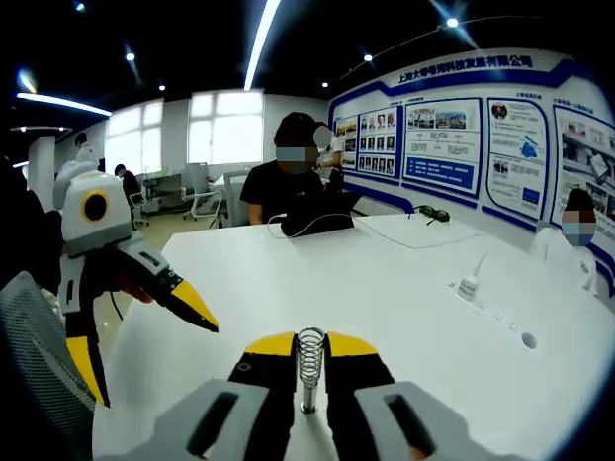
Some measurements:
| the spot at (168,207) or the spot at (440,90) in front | spot at (440,90) |
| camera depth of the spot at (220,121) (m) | 3.87 |
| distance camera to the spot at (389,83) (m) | 2.42 |
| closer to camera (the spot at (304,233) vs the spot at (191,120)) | spot at (304,233) |
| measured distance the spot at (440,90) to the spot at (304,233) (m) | 2.49 |
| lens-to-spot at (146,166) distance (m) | 3.54 |
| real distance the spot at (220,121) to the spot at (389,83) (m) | 3.46 |
